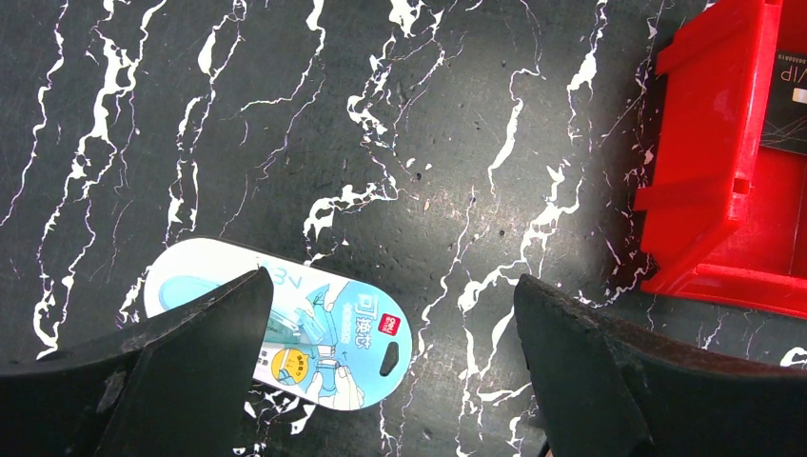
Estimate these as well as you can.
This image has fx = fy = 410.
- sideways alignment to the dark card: Right: 0.25m.
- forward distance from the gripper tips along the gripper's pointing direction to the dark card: 0.14m.
